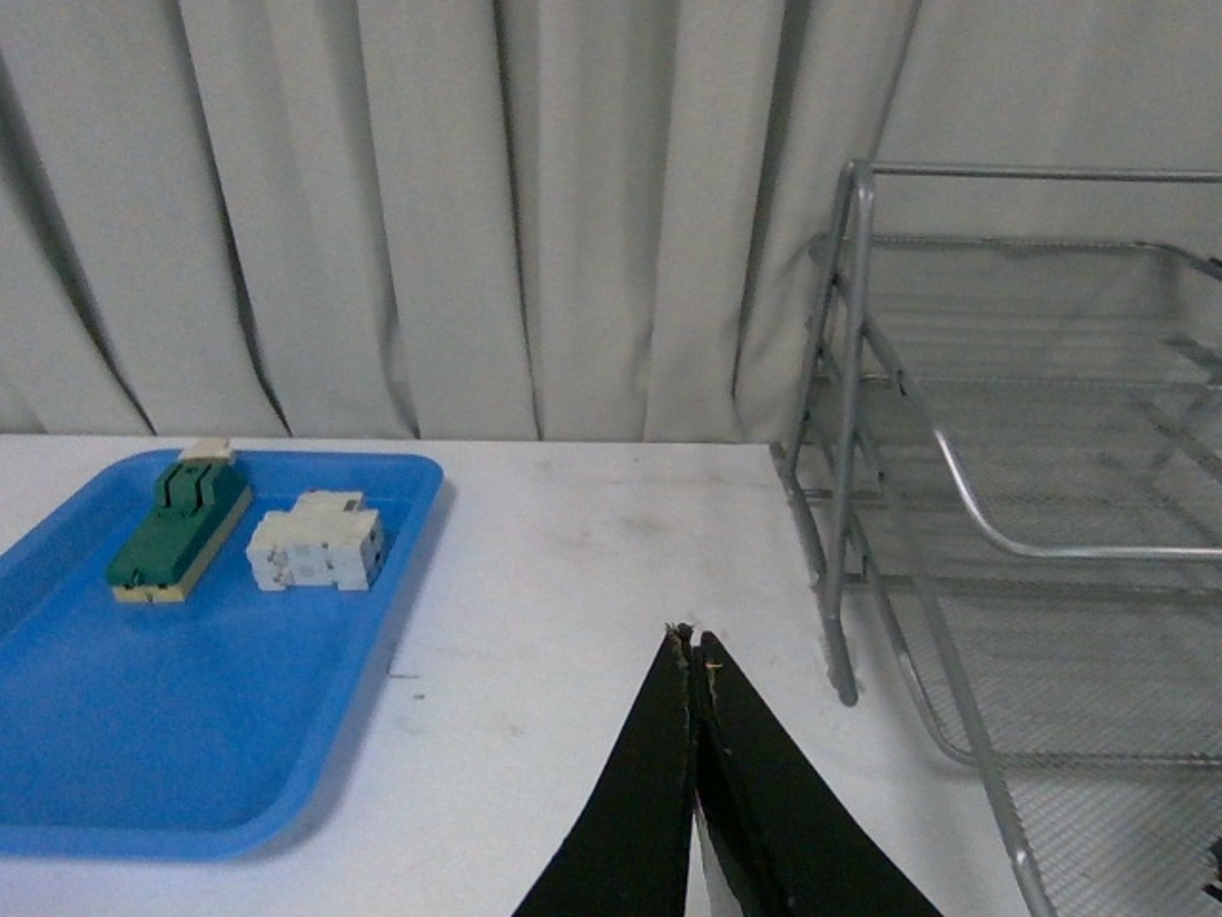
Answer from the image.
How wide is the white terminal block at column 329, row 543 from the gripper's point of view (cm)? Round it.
9cm
